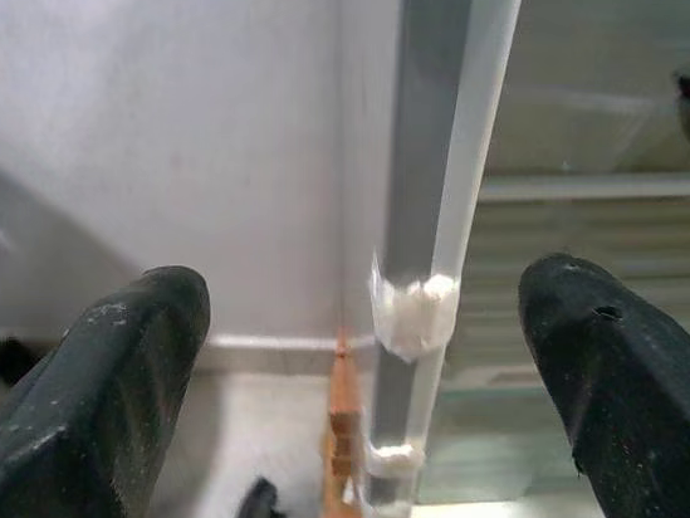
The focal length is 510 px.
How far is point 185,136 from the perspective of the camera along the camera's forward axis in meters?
0.633

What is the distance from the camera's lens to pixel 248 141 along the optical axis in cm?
63.4

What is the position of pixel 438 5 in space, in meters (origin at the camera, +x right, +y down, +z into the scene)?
(0.024, -0.066, 0.134)

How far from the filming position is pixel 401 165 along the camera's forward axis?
0.545 feet

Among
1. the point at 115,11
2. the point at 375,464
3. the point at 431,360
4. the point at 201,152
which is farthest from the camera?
the point at 201,152

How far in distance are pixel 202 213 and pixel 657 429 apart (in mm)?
693

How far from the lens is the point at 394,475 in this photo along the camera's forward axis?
29.9 cm

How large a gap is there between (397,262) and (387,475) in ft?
0.540

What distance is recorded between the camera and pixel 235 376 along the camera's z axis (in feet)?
2.994

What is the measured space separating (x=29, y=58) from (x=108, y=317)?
2.116ft

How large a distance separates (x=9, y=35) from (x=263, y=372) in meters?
0.619

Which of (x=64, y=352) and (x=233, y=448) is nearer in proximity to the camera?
(x=64, y=352)

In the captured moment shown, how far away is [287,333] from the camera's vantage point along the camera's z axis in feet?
2.810

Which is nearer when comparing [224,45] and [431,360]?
[431,360]

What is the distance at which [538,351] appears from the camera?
0.301 ft

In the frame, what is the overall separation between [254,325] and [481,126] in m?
0.732

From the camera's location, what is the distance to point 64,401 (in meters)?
0.056

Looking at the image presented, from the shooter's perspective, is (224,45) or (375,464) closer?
(375,464)

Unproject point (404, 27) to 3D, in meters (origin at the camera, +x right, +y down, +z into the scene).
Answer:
(0.016, -0.062, 0.137)

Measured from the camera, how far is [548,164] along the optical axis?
0.924 feet

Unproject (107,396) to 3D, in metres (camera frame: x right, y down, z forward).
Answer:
(-0.028, 0.016, 0.059)

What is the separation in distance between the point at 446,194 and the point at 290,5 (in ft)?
1.435

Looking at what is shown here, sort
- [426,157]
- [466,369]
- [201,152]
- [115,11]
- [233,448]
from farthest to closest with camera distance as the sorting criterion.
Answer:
[233,448] → [201,152] → [115,11] → [466,369] → [426,157]
